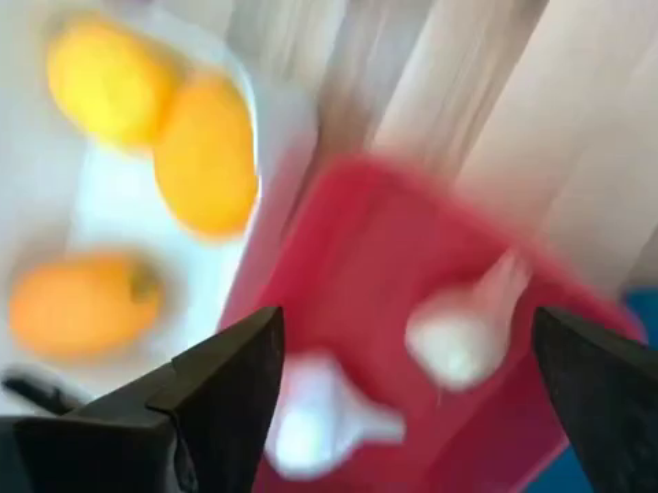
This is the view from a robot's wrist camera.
camera-to-red basket seen at 377,247 distance ... 0.22 metres.
the surface at 91,395 camera distance ... 0.25 metres.
the surface at 104,303 compared to the surface at 195,140, nearer ... The surface at 195,140.
the surface at 3,186 depth value ... 0.23 metres.
the surface at 422,73 distance to camera ... 0.20 metres.
dist the surface at 91,395 to the surface at 3,186 ... 0.11 metres.
depth reading for the surface at 538,138 ... 0.19 metres.
the surface at 428,115 distance from viewpoint ... 0.20 metres.
